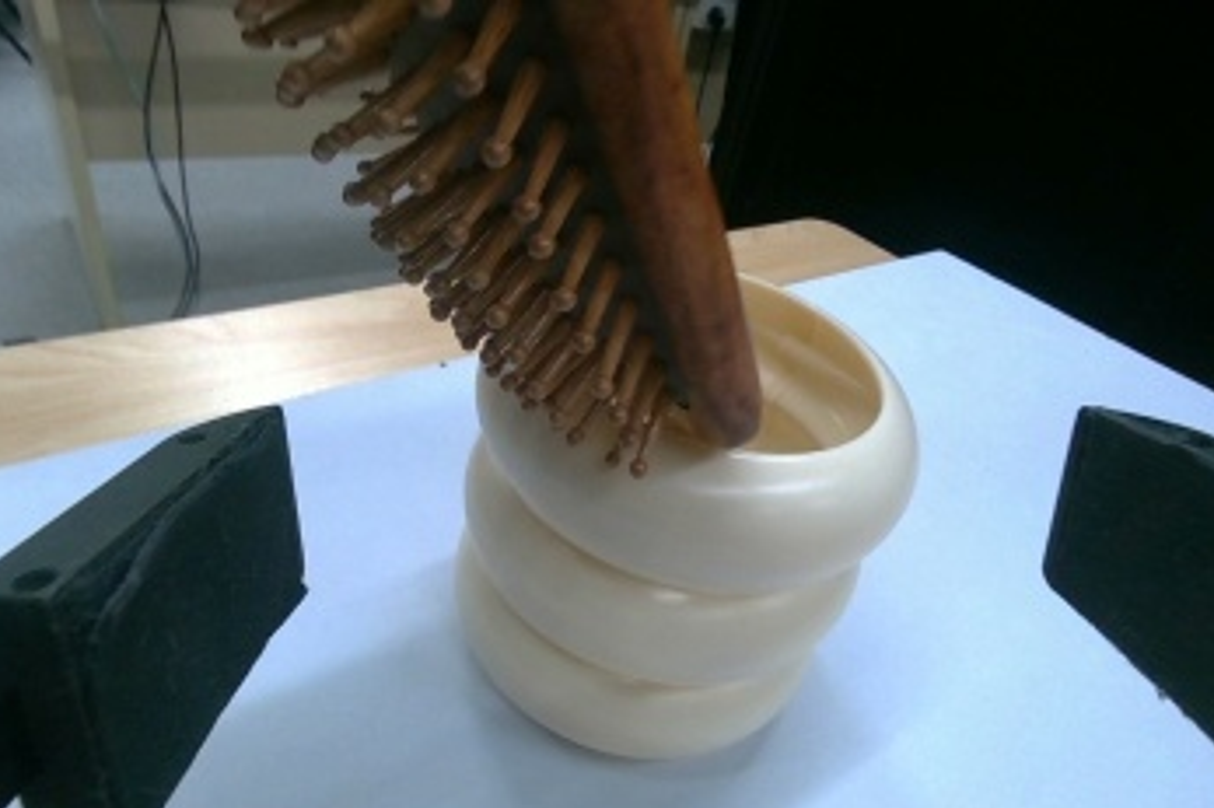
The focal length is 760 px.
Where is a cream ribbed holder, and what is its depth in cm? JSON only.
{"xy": [655, 589], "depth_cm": 16.1}
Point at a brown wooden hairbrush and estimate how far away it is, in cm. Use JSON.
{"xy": [544, 194], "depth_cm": 8.9}
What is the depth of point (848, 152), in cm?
118.2
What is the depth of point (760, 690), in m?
0.191
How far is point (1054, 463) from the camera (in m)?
0.343
